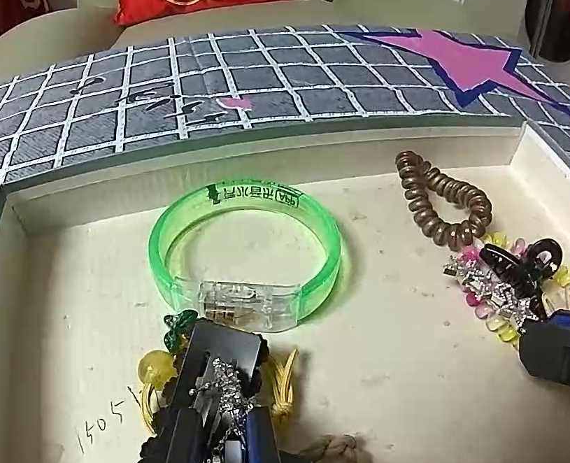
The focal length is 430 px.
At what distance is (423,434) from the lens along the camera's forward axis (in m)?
0.128

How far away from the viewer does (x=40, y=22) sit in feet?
2.165

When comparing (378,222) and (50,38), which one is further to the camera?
(50,38)

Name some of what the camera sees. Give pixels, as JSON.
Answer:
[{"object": "silver chain", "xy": [226, 392]}]

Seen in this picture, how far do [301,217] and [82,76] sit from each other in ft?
0.875

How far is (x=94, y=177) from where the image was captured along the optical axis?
0.590 feet

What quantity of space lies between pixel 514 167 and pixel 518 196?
0.029m

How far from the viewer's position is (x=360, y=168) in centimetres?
21.9

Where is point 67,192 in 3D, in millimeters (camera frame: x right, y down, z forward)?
(-97, -21, 179)

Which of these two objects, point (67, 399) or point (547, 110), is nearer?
point (67, 399)

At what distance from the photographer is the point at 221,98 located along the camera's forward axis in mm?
287

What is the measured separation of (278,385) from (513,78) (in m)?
0.412

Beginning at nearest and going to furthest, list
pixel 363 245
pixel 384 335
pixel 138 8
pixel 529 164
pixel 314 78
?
pixel 384 335 < pixel 363 245 < pixel 529 164 < pixel 314 78 < pixel 138 8

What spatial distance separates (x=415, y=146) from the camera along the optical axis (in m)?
0.221

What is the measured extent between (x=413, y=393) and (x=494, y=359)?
0.040 metres

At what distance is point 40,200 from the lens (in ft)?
0.576

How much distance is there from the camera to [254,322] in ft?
0.491

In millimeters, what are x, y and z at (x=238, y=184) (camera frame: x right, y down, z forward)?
(-21, -21, 195)
